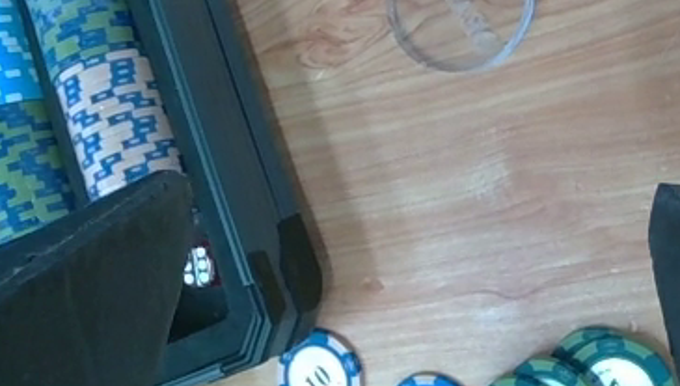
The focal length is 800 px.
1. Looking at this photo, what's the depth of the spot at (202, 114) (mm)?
Somewhere near 303 mm.
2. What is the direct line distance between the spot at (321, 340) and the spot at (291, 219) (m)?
My estimate is 0.054 m.
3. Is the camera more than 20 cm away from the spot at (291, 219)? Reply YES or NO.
YES
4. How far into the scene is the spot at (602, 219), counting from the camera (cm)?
About 28.1 cm.
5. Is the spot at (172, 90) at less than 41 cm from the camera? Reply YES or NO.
YES
